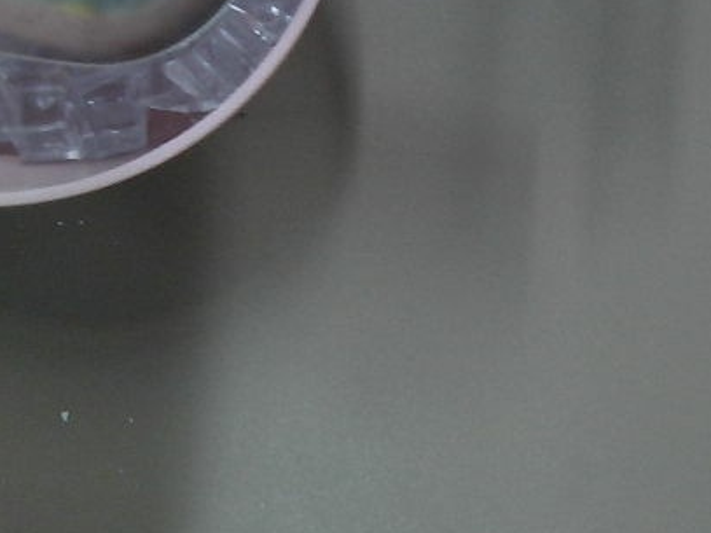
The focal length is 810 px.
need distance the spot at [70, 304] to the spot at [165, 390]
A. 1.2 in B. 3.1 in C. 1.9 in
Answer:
C.
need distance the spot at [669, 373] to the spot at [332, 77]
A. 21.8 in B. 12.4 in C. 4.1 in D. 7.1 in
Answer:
D.
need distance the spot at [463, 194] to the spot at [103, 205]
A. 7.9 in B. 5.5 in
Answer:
B.
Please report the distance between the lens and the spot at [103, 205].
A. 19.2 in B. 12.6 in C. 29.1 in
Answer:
B.
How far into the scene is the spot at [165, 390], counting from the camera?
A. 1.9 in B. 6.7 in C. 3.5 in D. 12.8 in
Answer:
D.
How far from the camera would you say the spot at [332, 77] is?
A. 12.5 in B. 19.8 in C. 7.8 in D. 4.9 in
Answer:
A.
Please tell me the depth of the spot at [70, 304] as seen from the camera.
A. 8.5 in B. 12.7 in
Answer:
B.
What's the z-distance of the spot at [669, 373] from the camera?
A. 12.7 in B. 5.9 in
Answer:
A.
